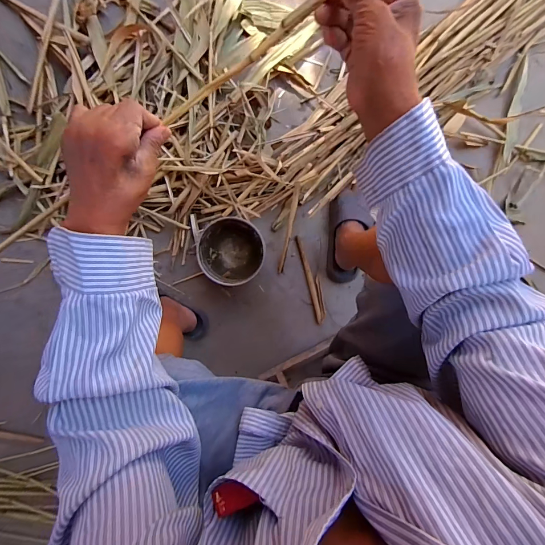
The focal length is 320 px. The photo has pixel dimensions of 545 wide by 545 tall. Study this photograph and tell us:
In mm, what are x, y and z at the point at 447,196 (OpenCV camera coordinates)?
(163, -71, 300)

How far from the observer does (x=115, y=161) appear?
0.288m

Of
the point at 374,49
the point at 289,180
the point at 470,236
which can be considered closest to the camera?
the point at 374,49

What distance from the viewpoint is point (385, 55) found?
0.273 m

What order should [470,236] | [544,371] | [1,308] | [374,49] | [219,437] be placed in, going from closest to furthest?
[544,371]
[374,49]
[470,236]
[219,437]
[1,308]

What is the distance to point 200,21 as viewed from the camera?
74.2 cm

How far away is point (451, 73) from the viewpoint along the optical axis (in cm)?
81.5

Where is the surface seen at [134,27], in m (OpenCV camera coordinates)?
(-0.316, -0.560, 0.735)

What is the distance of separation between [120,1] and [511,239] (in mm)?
930

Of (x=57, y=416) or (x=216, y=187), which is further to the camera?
(x=216, y=187)

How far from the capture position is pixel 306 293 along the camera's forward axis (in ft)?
2.812

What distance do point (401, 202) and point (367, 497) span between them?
26.1cm

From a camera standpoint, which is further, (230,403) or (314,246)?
(314,246)

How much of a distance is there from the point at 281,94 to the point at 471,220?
657 mm

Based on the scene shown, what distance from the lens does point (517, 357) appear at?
0.851ft

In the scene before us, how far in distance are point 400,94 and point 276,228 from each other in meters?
0.550

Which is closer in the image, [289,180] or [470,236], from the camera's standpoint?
[470,236]

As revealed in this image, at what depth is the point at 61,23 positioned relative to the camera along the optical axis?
0.737 metres

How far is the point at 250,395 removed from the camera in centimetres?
51.4

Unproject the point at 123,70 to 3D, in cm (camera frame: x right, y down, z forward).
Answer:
(-34.2, -46.4, 74.0)

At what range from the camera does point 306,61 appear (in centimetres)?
79.3

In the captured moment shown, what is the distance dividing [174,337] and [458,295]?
1.518 feet

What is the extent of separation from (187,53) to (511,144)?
0.847 meters
